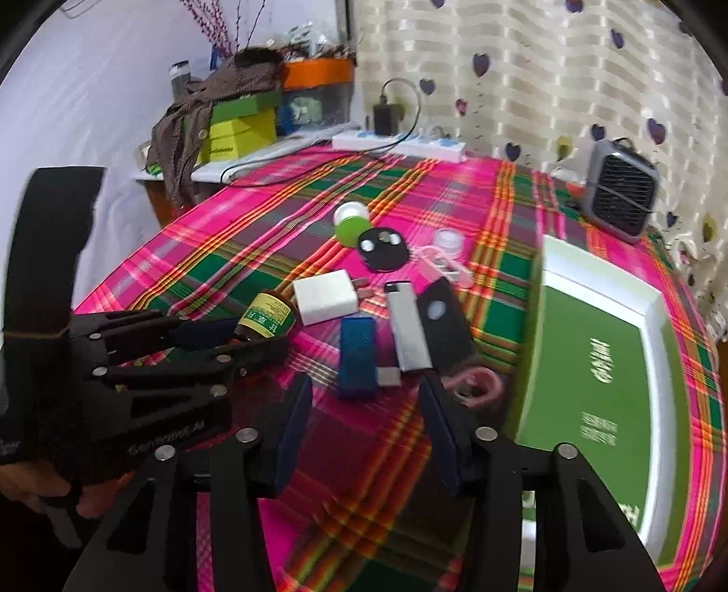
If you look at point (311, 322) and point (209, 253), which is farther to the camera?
point (209, 253)

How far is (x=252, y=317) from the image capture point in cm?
16.3

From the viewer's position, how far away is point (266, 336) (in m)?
0.160

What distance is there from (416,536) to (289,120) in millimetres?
864

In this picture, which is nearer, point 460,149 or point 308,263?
point 308,263

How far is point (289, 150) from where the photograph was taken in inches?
21.77

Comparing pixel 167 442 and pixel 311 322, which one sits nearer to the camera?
pixel 167 442

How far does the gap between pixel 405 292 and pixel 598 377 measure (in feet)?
0.529

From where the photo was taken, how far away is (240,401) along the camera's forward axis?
0.513 feet

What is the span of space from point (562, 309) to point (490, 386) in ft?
0.368

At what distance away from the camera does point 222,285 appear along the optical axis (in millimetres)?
236

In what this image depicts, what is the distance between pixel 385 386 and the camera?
0.154 metres

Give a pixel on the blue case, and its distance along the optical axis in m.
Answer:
[357, 356], 0.161 m

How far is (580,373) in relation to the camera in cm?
15.2

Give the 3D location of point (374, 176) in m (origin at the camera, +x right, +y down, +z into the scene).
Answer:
(0.015, -0.174, 0.391)

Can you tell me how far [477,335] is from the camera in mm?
185

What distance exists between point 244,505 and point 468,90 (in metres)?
0.784

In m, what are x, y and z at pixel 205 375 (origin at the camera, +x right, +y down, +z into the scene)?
(-0.067, 0.033, 0.105)
